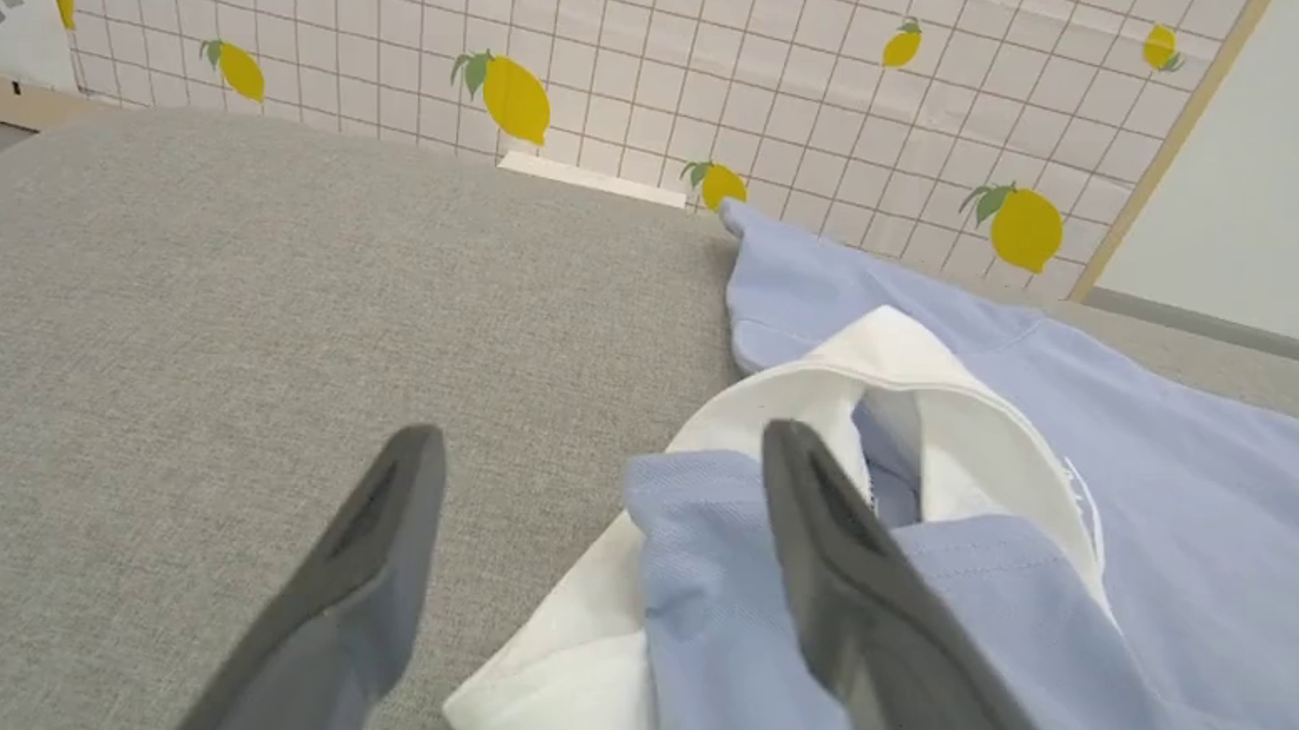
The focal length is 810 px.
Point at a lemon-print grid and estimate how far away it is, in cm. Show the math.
Location: (699, 14)
Opposite edges: (77, 56), (1212, 56)
Span in pixels = 1212 − 77 = 1135 px
Real span ≈ 126.7 cm
Distance = focal length × real span ÷ span in pixels = 810 × 126.7 ÷ 1135 = 90.4 cm
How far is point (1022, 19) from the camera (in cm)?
78.1
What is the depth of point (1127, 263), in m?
1.08
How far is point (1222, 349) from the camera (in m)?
0.42
